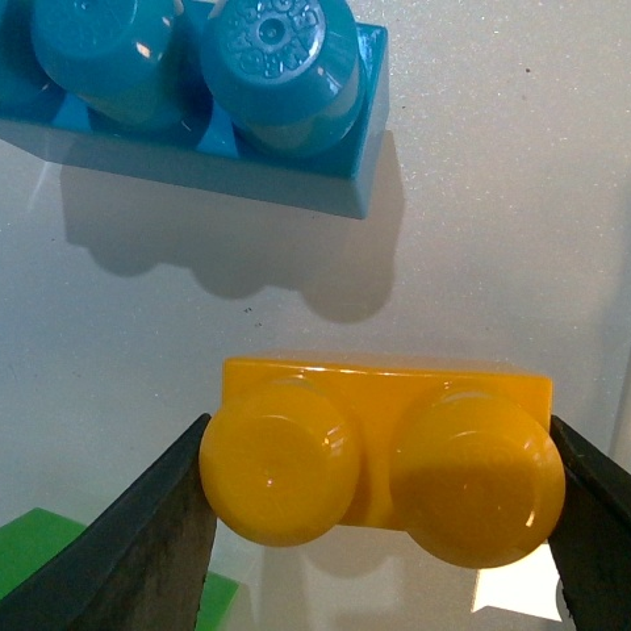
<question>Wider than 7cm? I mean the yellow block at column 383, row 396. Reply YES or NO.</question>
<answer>NO</answer>
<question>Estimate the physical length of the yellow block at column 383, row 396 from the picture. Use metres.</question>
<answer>Estimated 0.057m.</answer>
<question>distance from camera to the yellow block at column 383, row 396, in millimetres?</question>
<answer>I'd estimate 95mm.</answer>
